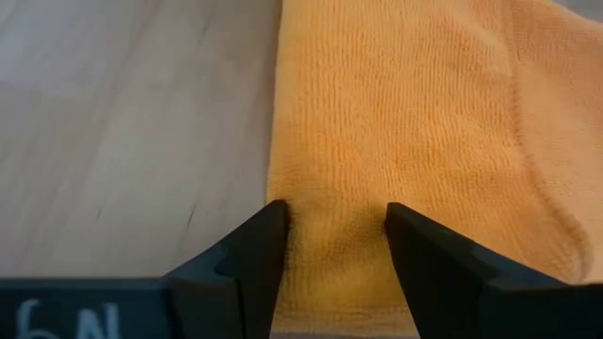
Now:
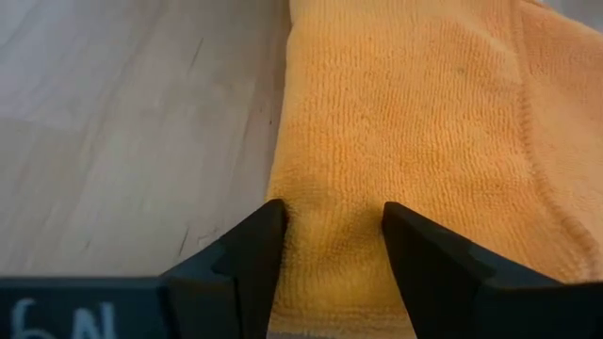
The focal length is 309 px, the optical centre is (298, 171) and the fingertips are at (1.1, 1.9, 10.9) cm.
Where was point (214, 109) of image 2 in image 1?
[223, 86]
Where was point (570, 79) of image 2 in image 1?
[557, 65]
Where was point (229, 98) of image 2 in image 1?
[238, 75]
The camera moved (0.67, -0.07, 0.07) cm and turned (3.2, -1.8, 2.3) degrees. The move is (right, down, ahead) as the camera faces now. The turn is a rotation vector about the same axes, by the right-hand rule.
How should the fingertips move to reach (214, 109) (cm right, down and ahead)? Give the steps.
In image 1: (223, 86)
Lens distortion: small
Corrected for the turn = (223, 86) rotated by (-3.2, 1.8, -2.3) degrees = (231, 108)
Parallax in x = 231 - 214 = 17 px
Pixels from centre = 231 - 298 = -67 px
Depth = (focal length * move right - pixels from centre * move ahead) / parallax = (309 * 0.67 - (-67) * 0.07) / 17 = (207.03 - (-4.69)) / 17 = 211.72 / 17 = 12.5 cm
Right of the camera = (x - centre x) * depth / focal length = (214 - 298) * 12.5 / 309 = -3.4 cm
Down from the camera = (y - centre y) * depth / focal length = (109 - 171) * 12.5 / 309 = -2.5 cm
From the fingertips = (right, down, depth) - fingertips = (-3.4, -2.5, 12.5) - (1.1, 1.9, 10.9) = (-4.5, -4.4, 1.6) cm
Between the fingers? no
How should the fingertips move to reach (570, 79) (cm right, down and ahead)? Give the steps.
In image 1: (557, 65)
Lens distortion: small
Corrected for the turn = (557, 65) rotated by (-3.2, 1.8, -2.3) degrees = (565, 71)
Parallax in y = 71 - 79 = -8 px, too small to triangulate
Depth by eye ≈ 16.6 cm
Right of the camera ≈ 14.8 cm
Down from the camera ≈ -5.0 cm
From the fingertips = (right, down, depth) - fingertips = (14.8, -5.0, 16.6) - (1.1, 1.9, 10.9) = (13.7, -6.9, 5.7) cm
Between the fingers? no
